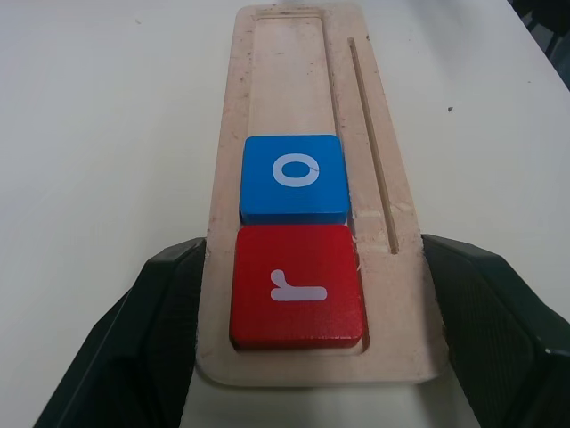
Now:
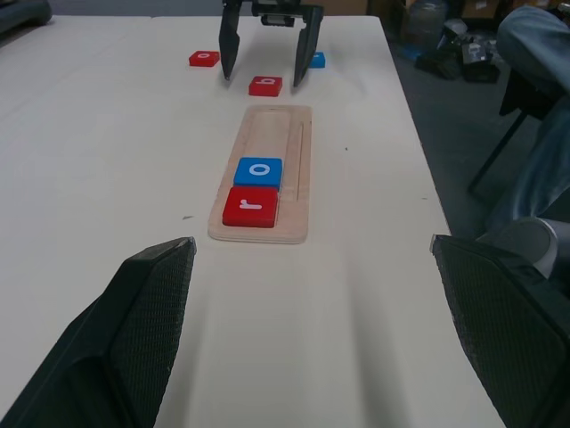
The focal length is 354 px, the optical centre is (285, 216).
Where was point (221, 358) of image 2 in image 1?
out of view
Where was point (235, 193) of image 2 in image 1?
[252, 248]
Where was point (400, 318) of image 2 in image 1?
out of view
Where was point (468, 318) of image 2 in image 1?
on the gripper
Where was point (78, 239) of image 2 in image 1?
out of view
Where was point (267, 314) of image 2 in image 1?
out of view
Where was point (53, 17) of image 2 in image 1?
out of view
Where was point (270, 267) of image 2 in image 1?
out of view
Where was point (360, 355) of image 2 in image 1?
out of view
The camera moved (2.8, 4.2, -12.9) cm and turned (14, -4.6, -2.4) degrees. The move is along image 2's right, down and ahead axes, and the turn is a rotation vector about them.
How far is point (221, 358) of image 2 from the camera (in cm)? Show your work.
Match in image 1: out of view, so can't triangulate
Depth ≈ 14.5 cm
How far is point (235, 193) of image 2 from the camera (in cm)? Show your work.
Match in image 1: (252, 248)
Lens distortion: small
Corrected for the turn = (252, 248) rotated by (-14, 4.6, 2.4) degrees = (276, 338)
Disparity in y = 338 - 193 = 145 px
Pixels from centre = 338 - 216 = 122 px
Depth = (focal length · move down - pixels from centre · move ahead) / disparity = (354 · 4.2 - 122 · (-12.9)) / 145 = (1486.8 - (-1573.8)) / 145 = 3060.6 / 145 = 21.1 cm
